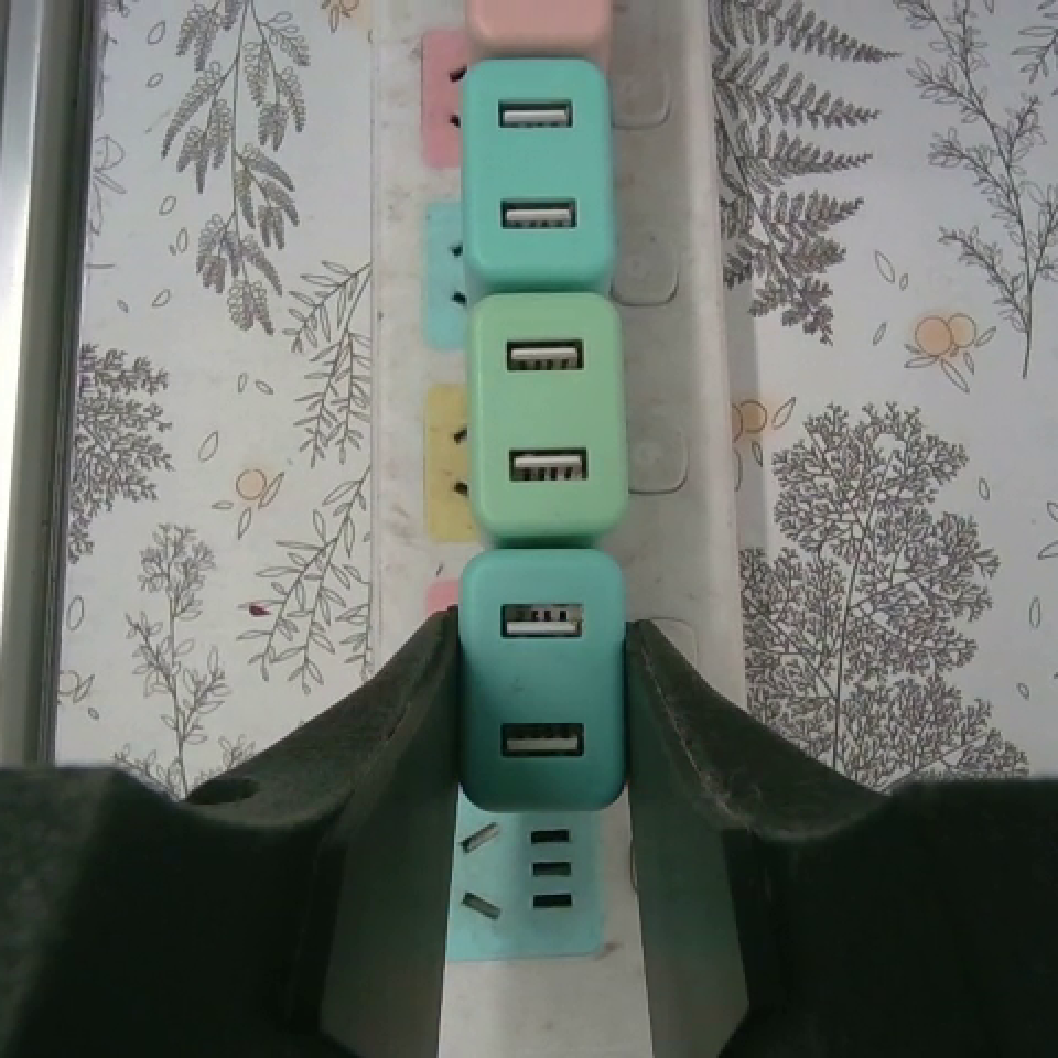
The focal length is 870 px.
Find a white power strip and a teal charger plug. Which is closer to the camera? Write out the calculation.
White power strip: pixel (547, 1008), depth ~ 17.2 cm
Teal charger plug: pixel (538, 611), depth ~ 13.4 cm
Depths: 13.4 < 17.2
Answer: teal charger plug
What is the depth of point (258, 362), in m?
0.216
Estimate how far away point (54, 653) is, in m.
0.207
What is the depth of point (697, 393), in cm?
18.7
